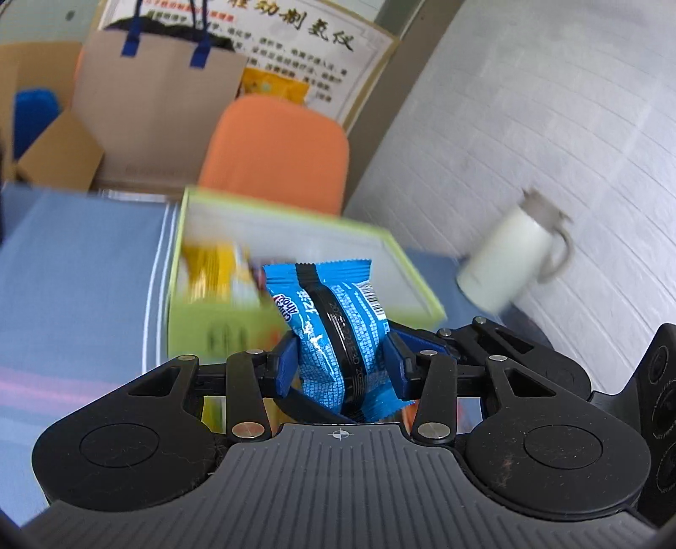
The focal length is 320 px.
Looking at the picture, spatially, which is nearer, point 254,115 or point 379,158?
point 254,115

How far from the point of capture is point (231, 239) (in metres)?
0.366

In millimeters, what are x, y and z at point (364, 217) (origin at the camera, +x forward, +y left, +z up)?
(1188, -71, 183)

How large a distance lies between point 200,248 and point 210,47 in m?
0.563

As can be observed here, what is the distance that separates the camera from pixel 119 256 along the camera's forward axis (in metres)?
0.301

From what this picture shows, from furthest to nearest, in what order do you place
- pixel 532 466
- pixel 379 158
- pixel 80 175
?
pixel 379 158 > pixel 80 175 > pixel 532 466

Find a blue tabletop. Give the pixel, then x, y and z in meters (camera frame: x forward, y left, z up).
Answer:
[80, 270], at (0.255, 0.289, -0.006)

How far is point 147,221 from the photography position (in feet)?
1.204

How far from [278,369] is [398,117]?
1.156 metres

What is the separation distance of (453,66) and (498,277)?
73.4 centimetres

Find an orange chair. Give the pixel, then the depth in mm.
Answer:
(279, 148), 689 mm

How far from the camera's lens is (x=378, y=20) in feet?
2.628

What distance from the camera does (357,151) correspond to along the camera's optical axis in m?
1.158

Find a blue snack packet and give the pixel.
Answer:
(334, 325)

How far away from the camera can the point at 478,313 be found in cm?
58.9

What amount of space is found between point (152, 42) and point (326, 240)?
2.045ft

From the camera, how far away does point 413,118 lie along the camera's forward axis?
100.3 centimetres

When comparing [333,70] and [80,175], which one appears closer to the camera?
[80,175]

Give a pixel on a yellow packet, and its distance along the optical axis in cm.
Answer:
[211, 270], 30.9 cm

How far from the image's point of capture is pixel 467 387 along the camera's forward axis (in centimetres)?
9.2

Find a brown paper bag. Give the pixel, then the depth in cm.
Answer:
(161,97), 57.0 cm

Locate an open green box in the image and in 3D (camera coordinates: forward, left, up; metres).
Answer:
(296, 237), at (0.400, 0.063, 0.037)

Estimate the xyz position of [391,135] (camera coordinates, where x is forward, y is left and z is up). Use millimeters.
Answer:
(1096, -172, 484)
